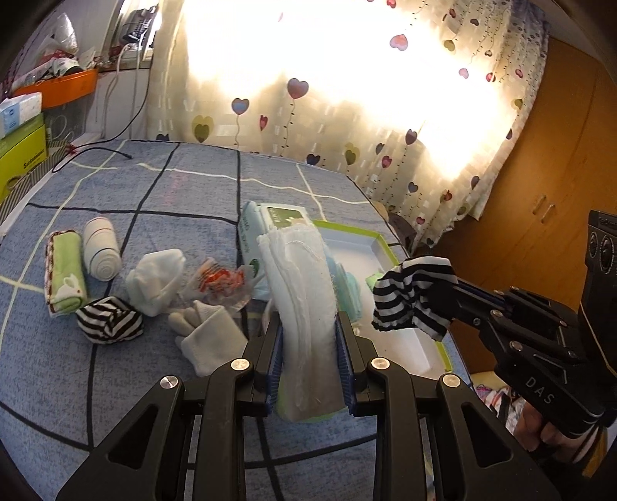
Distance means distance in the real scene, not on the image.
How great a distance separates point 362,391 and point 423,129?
0.969 metres

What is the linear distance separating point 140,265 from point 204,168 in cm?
32.8

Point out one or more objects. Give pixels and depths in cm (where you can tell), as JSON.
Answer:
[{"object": "bed", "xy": [116, 385]}, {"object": "folded white cloth", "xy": [301, 293], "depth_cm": 11.3}]

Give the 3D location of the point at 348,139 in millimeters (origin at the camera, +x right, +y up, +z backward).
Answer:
(134, 388, -696)

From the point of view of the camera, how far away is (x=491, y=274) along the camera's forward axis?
794 mm

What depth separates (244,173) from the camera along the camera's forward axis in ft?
1.565

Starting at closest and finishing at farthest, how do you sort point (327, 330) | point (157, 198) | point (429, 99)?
point (327, 330) → point (157, 198) → point (429, 99)

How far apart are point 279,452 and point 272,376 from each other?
0.155 meters

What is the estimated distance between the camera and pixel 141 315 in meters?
0.184

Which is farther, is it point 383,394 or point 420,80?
point 420,80

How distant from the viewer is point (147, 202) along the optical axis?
1.009 ft

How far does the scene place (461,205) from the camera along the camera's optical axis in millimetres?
852

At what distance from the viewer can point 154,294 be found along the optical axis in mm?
183

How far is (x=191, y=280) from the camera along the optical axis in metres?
0.238

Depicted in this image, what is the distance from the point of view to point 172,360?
7.23 inches

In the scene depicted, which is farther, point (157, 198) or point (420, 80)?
point (420, 80)

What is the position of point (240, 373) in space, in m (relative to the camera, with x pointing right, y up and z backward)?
(-0.023, -0.040, -0.073)

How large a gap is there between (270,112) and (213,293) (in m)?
0.575
